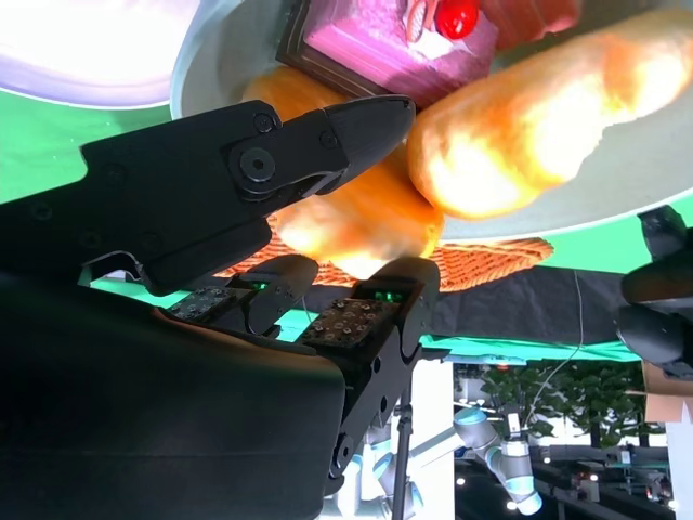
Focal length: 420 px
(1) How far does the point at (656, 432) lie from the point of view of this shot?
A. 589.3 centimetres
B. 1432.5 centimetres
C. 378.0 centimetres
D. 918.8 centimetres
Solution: C
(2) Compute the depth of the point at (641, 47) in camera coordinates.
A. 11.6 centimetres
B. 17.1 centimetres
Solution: A
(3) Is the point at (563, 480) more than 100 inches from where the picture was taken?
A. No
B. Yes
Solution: B
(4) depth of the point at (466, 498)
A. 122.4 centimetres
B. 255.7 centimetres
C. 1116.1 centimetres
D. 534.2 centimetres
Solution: D
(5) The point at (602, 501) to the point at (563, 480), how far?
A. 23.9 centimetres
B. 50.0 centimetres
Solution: B
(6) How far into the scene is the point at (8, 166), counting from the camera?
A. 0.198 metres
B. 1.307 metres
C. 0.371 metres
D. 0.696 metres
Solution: C
